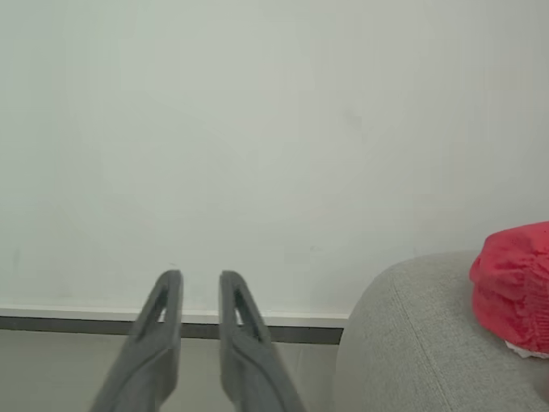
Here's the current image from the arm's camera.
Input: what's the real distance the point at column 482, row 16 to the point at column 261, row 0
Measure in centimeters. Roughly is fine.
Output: 28 centimeters
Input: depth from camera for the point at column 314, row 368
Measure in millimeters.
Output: 723 millimeters
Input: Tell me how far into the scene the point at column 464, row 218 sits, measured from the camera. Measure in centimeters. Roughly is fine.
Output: 69 centimeters
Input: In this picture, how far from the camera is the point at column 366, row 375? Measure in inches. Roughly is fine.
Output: 15 inches
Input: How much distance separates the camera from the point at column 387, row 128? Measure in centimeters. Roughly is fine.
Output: 63 centimeters
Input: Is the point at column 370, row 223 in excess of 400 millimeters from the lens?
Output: yep
